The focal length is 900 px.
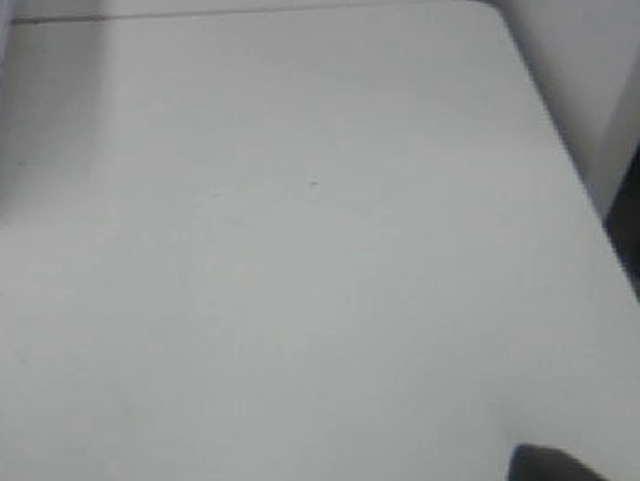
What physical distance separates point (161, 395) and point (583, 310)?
250 mm

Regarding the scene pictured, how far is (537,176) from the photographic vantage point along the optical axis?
0.630 meters

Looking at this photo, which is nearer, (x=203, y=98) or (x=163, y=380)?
(x=163, y=380)

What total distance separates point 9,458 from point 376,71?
40.9 cm

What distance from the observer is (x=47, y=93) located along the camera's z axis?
2.207 feet

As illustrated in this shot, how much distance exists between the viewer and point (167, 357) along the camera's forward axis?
0.502 meters

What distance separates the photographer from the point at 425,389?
49.7 cm

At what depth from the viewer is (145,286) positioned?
0.540m

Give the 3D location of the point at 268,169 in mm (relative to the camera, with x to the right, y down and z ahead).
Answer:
(-36, -49, 623)

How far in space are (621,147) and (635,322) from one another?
145 mm

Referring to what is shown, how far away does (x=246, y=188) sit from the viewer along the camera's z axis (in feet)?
1.996

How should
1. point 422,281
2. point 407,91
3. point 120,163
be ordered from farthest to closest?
point 407,91
point 120,163
point 422,281

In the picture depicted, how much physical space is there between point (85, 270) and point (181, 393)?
11.4cm

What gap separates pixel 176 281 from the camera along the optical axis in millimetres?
544

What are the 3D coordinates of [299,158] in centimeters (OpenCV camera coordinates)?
(-1.5, -5.7, 63.4)

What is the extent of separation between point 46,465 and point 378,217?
0.264 m

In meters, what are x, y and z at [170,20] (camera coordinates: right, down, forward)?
(-0.124, -0.182, 0.751)

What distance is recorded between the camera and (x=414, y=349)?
1.692ft

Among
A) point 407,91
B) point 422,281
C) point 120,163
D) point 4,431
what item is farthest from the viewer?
point 407,91

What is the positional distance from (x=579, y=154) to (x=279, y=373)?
0.296 metres

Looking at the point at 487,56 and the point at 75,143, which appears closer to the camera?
the point at 75,143

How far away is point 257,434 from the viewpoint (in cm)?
46.9

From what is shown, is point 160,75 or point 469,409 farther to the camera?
point 160,75
